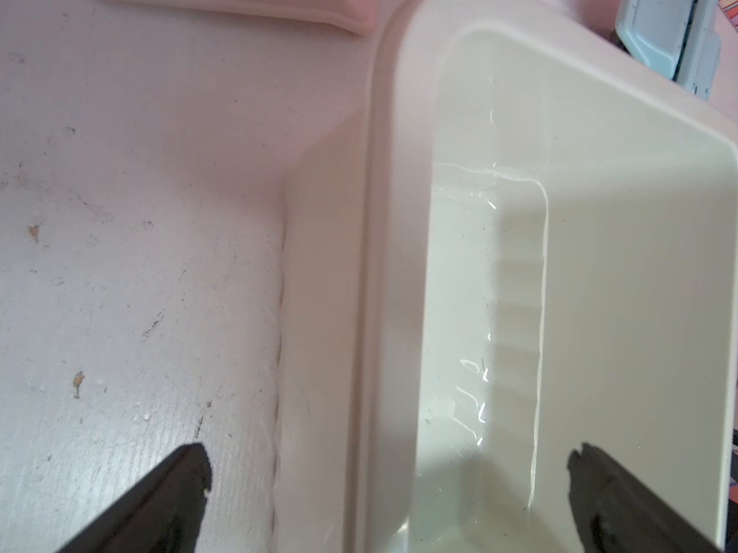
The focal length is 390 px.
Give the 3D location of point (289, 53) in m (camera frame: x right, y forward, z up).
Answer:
(-0.042, 0.204, 0.113)

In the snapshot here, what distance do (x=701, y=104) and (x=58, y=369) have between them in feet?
1.002

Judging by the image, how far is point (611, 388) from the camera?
0.226m

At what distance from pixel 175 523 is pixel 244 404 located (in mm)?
123

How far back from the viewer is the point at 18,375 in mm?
166

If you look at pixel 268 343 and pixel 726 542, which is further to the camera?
pixel 726 542

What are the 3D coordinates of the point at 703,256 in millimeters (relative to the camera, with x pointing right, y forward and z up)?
(172, 191, 10)

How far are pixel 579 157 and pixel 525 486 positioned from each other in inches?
8.03

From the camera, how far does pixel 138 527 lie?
7.9cm

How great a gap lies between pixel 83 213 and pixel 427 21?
15.9cm

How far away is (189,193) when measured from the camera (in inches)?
7.43

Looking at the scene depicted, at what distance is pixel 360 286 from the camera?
0.329 feet

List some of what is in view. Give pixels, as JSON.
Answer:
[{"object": "box", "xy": [381, 209]}]

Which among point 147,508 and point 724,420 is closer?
point 147,508

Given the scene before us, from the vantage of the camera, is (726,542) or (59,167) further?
(726,542)

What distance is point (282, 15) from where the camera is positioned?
0.625ft

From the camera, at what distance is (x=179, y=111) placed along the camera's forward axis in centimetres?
18.3

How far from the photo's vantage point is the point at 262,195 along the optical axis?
20.6 centimetres
